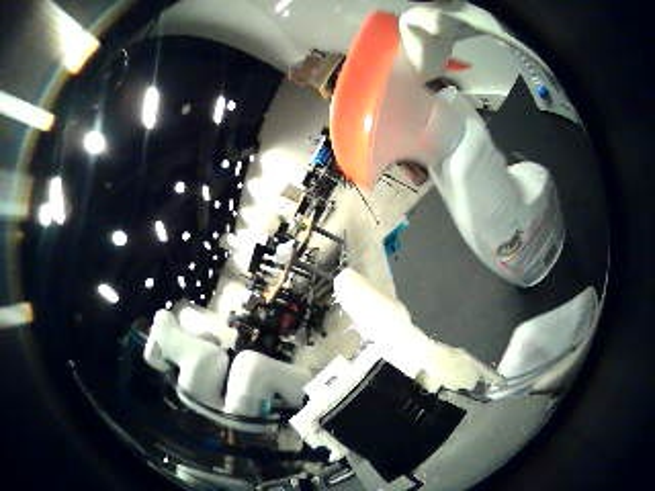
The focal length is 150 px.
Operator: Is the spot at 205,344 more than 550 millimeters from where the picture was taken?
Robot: No.
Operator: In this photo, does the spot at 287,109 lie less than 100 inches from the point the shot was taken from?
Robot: No.
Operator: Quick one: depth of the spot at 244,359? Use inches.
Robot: 9.0 inches.
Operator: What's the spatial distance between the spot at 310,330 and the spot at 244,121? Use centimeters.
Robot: 604.4 centimeters.
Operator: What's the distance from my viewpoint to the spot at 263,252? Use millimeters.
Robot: 2052 millimeters.
